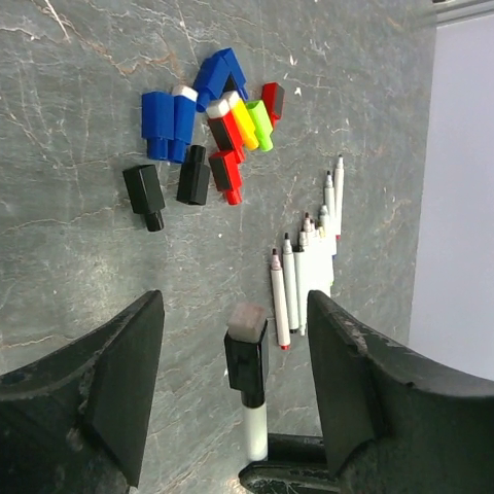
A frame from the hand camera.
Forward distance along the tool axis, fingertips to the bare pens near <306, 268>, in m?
0.128m
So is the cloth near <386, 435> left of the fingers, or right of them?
I can't find the cloth in this picture.
